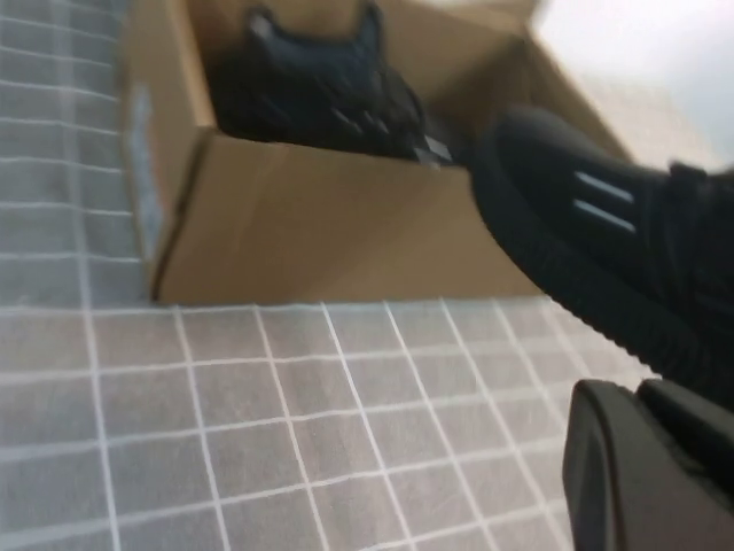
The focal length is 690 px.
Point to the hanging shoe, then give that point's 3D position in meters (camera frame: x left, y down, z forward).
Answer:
(596, 263), at (-0.087, -0.010, 0.260)

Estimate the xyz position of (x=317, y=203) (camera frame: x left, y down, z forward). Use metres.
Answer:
(0.025, -0.046, 0.368)

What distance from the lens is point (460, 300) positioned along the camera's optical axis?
0.507 m

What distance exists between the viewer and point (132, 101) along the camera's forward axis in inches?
17.41

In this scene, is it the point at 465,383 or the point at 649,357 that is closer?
the point at 649,357

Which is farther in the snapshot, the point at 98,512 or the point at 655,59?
the point at 655,59

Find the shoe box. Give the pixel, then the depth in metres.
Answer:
[334,231], 0.391 metres

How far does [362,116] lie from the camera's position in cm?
49.6

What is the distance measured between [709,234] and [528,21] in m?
0.408

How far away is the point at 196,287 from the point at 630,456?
33.8 cm

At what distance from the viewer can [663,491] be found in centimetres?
7.8

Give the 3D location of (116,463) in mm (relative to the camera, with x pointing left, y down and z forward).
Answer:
(118, 83, 336)

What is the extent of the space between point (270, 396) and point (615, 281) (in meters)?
0.208

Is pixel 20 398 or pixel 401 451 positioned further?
pixel 401 451

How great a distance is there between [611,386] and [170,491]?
27.6 cm

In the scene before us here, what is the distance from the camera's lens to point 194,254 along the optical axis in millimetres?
373

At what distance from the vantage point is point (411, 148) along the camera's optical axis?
1.717 feet

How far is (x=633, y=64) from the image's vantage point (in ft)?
3.128

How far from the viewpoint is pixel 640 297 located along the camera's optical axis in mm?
251
